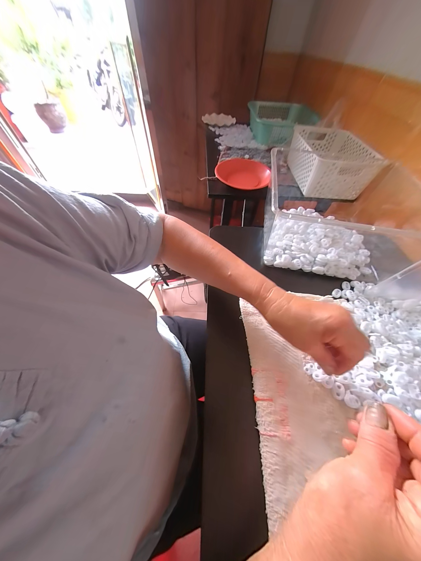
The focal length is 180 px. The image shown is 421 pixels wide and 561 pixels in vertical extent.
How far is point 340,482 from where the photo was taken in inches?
4.92

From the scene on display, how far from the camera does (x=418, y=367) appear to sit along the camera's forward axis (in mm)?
263

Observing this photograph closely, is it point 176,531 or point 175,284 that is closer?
point 176,531

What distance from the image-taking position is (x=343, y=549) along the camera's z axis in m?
0.109

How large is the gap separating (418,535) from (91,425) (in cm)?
21.9

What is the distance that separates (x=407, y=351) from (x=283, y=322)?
0.236 metres

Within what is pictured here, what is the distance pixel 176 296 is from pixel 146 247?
0.906 metres

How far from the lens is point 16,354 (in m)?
0.127

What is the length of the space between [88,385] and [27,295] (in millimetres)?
90

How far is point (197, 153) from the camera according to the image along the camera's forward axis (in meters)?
1.312

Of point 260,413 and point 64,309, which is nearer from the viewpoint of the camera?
point 64,309

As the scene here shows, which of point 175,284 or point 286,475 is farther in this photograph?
point 175,284

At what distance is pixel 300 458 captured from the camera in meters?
0.215

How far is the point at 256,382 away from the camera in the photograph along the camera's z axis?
0.844 ft

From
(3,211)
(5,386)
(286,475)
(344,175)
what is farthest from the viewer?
(344,175)

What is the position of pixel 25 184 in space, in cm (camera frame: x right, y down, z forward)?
(-17.0, -8.8, 16.3)

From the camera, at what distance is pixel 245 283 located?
0.241 m

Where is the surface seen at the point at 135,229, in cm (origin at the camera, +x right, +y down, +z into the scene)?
(-10.5, -7.1, 24.6)

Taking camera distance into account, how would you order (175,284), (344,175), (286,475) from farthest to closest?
(175,284), (344,175), (286,475)

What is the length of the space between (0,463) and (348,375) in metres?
0.374

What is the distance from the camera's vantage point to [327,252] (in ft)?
1.316

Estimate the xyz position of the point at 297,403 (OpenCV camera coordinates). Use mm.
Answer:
(123, 173, 249)

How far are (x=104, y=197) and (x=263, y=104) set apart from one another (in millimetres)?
1188
